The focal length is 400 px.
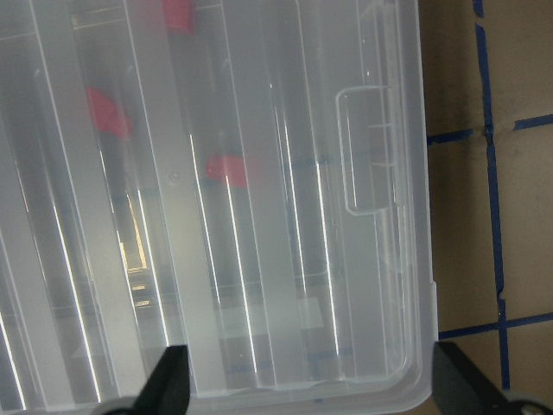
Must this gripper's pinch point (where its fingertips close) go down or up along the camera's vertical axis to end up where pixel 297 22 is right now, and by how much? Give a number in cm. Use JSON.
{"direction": "up", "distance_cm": 21.4}

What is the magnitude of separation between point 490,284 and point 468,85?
0.772 ft

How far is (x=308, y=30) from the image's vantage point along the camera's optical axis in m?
0.339

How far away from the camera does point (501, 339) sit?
1.621 ft

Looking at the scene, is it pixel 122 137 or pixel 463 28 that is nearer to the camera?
pixel 122 137

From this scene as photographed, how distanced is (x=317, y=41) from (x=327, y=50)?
1.1cm

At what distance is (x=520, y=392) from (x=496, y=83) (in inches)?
15.24

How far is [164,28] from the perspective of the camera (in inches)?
13.67

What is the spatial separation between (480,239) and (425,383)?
0.211 meters

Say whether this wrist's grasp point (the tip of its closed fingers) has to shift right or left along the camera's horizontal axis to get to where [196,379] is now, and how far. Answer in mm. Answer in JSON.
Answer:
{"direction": "left", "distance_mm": 93}

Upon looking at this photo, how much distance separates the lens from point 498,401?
11.0 centimetres

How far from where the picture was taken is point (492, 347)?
49.6 centimetres

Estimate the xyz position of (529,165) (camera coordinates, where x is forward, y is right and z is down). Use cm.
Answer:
(45.4, 28.2, -4.5)

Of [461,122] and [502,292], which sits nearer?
[461,122]

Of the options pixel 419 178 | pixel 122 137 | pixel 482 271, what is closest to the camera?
pixel 419 178

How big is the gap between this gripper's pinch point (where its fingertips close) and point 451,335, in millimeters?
402

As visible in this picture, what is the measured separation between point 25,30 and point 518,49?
487 millimetres

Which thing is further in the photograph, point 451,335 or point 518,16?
point 451,335

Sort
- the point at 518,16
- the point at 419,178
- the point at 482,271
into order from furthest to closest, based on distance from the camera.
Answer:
the point at 482,271
the point at 518,16
the point at 419,178

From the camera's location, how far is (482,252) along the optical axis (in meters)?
0.473

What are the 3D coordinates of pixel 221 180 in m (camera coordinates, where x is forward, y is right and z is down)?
(0.360, -0.054, -0.022)

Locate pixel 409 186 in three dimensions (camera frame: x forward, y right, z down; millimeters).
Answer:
(299, 95, -14)

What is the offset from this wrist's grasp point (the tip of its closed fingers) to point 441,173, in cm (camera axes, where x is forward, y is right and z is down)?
(29.6, 17.2, -9.6)

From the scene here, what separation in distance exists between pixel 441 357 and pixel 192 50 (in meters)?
0.314

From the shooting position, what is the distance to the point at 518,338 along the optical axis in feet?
1.620

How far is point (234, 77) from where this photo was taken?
1.162 feet

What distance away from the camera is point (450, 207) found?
1.518 ft
